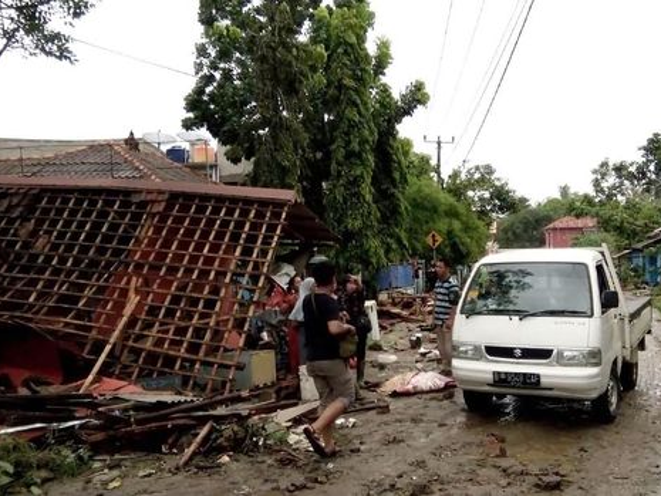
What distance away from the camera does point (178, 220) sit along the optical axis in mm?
10827

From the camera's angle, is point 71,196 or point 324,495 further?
point 71,196

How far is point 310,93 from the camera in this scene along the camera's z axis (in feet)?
67.8

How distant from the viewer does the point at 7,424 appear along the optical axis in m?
6.73

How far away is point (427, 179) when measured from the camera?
3296cm

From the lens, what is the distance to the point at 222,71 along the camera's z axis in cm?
2311

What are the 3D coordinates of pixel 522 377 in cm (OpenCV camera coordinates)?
(204, 138, 712)

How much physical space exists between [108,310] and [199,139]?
21.0 m

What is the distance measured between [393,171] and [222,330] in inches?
584

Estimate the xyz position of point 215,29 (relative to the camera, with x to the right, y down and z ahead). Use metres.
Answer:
(-3.70, -7.05, 21.97)

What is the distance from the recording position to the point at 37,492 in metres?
5.73

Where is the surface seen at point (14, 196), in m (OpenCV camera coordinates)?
(-5.43, -0.88, 11.90)

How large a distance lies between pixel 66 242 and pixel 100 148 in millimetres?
10323

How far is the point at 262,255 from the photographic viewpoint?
10.3m

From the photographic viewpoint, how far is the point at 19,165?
2020cm

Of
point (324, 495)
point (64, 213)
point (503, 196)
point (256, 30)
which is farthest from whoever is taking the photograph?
point (503, 196)

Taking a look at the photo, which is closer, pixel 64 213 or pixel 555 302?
pixel 555 302

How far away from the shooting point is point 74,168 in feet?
61.4

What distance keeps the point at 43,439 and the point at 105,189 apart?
18.0ft

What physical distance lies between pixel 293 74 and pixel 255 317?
9.53m

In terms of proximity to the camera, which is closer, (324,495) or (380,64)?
(324,495)

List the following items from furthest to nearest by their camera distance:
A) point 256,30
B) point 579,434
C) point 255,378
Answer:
1. point 256,30
2. point 255,378
3. point 579,434

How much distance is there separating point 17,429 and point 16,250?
5090mm
